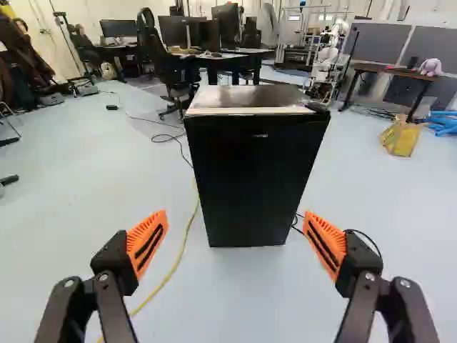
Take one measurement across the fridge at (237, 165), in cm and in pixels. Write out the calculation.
Physical span ≈ 45.6 cm
Opposite edges: (192, 168), (314, 161)
Span in pixels = sqrt((314 - 192)^2 + (168 - 161)^2) = 122 px
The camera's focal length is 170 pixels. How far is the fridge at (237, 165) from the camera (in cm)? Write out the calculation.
Depth = focal length * physical span / span in pixels = 170 * 45.6 / 122 = 63.5 cm
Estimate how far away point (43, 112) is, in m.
2.958
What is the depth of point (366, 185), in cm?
146.4
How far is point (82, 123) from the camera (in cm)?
252.6
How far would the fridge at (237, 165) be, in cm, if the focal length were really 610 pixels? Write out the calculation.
Depth = focal length * physical span / span in pixels = 610 * 45.6 / 122 = 228.0 cm
